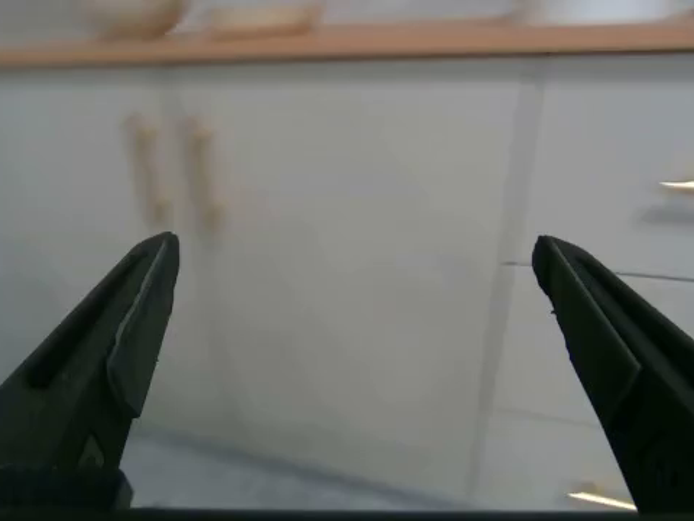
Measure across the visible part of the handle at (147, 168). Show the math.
Actual size ≈ 14.9 cm
Opposite edges: (137, 112), (158, 222)
Apparent size = sqrt((158 - 137)^2 + (222 - 112)^2) = 112 px
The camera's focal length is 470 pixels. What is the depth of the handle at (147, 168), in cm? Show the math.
Depth = focal length * actual size / apparent size = 470 * 14.9 / 112 = 62.5 cm
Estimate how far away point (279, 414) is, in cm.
82.1
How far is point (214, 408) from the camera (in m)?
0.860
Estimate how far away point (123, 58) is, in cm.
53.8
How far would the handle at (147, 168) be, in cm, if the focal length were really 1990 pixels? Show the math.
Depth = focal length * actual size / apparent size = 1990 * 14.9 / 112 = 264.7 cm
